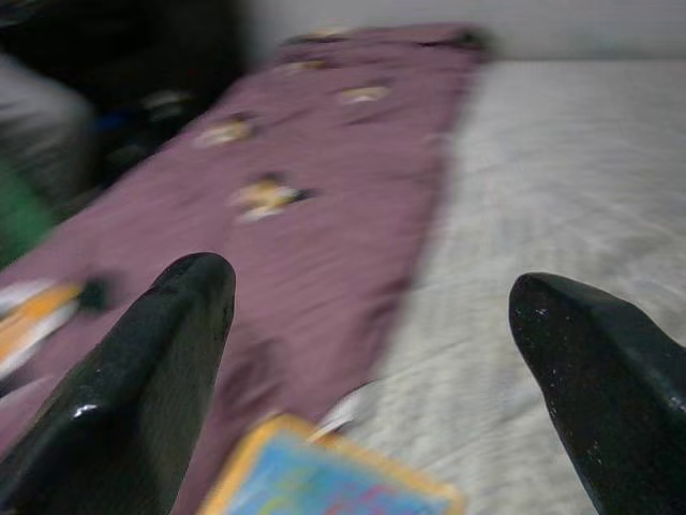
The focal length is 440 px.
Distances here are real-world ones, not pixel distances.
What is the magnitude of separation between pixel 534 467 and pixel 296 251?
1.244 feet

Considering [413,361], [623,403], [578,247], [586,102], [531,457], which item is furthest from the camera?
[586,102]

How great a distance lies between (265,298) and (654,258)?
0.496 meters

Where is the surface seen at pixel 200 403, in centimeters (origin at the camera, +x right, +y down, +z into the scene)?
(-2.8, 2.8, 8.4)

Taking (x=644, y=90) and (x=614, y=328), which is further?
(x=644, y=90)

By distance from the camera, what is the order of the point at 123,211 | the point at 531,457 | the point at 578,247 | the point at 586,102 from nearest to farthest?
1. the point at 531,457
2. the point at 578,247
3. the point at 123,211
4. the point at 586,102

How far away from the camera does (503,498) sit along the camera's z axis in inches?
14.17

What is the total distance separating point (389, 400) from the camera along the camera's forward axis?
1.450 ft

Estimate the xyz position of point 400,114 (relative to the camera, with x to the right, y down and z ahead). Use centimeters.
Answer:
(11.7, -30.1, 91.8)

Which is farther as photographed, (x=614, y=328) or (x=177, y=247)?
(x=177, y=247)

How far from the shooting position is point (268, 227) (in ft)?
2.182

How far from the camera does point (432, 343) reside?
49.0 cm

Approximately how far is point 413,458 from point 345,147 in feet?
1.975

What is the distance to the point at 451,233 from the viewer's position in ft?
2.096

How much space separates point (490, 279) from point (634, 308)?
502 mm

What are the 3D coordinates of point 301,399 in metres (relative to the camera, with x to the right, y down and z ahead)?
(-0.042, 0.140, 0.433)

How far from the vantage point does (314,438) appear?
40.0 centimetres

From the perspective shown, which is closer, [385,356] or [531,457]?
[531,457]

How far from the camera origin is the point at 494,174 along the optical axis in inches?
29.92

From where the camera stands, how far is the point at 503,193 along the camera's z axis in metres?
0.707

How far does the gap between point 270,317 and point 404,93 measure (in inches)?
26.84

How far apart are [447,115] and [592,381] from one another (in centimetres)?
89.1

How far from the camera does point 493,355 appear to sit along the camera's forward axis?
0.468 meters
